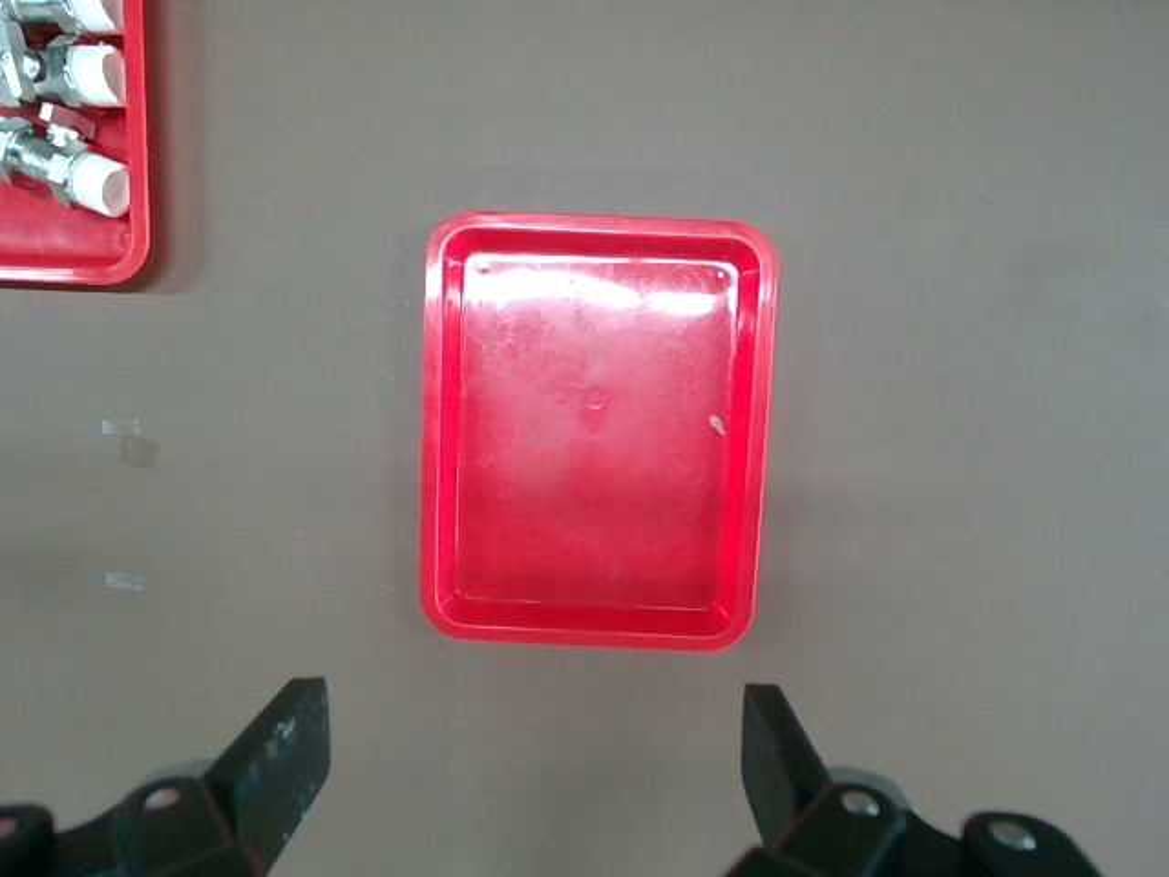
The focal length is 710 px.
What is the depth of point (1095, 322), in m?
0.559
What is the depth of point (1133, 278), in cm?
55.4
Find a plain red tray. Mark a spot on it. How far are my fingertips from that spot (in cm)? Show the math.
Where the fingertips would meet: at (542, 698), depth ≈ 16.4 cm
Plain red tray: at (598, 388), depth ≈ 57.1 cm
Forward = object depth - fingertip depth = 57.1 - 16.4 = 40.7 cm
Right of the fingertips ≈ 1.8 cm
Down from the fingertips ≈ -10.3 cm
Total distance = √(forward² + right² + down²) = √(40.7² + 1.8² + (-10.3)²) = 42.0 cm
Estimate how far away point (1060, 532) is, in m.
0.577
